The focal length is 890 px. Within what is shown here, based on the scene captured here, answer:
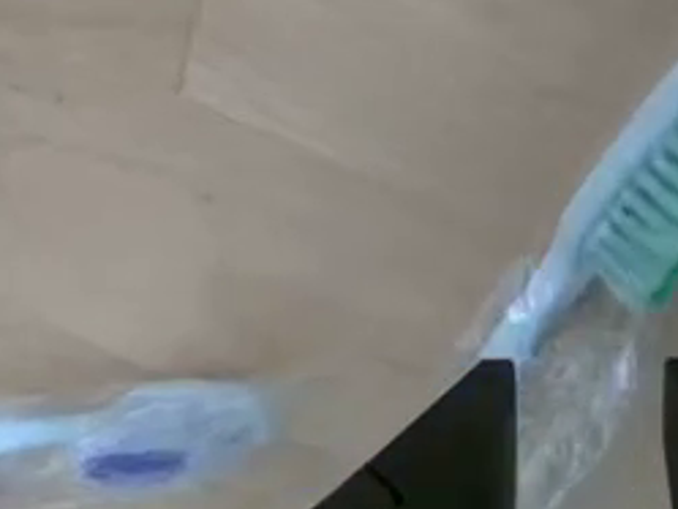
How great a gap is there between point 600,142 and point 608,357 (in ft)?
0.107

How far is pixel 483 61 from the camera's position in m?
0.116

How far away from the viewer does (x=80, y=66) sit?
0.143 meters

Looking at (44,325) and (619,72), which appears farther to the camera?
(44,325)

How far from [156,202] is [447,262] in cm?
4.9

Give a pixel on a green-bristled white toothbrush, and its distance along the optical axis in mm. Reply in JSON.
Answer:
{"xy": [649, 200], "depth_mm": 109}

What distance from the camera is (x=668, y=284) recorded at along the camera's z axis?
11.1 centimetres

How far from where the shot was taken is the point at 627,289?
11.4 centimetres

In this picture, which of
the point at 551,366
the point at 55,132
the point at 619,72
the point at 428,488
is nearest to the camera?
the point at 428,488

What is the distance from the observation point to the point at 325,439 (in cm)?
15.2

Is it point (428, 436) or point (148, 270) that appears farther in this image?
point (148, 270)

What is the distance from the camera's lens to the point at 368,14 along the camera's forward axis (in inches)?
4.73

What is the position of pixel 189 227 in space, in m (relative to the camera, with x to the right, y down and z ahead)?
(-0.023, -0.004, 0.147)

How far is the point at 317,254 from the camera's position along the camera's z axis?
139 millimetres

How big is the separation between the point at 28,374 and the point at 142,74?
0.066 m

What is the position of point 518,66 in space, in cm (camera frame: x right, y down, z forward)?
(2.4, -2.5, 11.4)

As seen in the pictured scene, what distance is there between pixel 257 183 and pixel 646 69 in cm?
6.1

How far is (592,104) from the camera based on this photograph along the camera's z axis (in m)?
0.111
